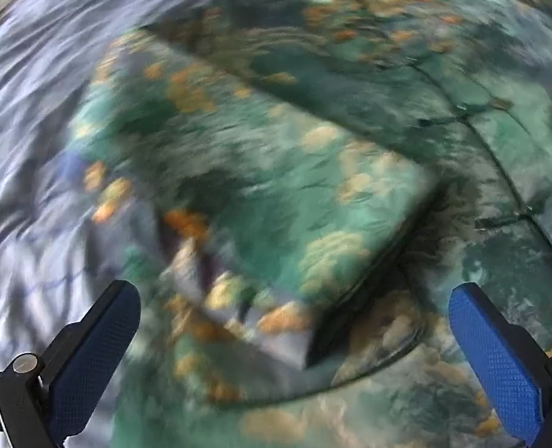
camera depth of the surface at (387, 180):
23.2 cm
camera-to-surface at (229, 400) distance:
18.9 cm
the surface at (467, 234) / the surface at (387, 180) distance:
6.5 cm
Euclidean the surface at (174, 390)–the surface at (229, 400):
3.3 cm
depth of the surface at (409, 84):
31.0 cm
the surface at (467, 234) distance from viewpoint:
21.8 cm
